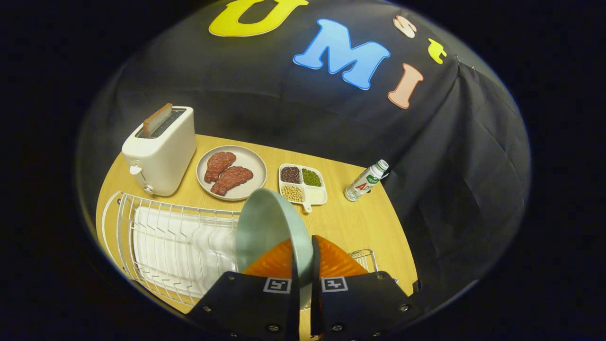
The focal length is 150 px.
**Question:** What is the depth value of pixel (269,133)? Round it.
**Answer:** 62 centimetres

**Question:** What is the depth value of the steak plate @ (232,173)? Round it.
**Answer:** 39 centimetres

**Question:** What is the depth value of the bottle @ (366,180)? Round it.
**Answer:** 46 centimetres

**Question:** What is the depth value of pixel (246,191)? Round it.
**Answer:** 39 centimetres

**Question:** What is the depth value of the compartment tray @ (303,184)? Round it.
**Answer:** 48 centimetres

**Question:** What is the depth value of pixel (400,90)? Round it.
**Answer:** 52 centimetres

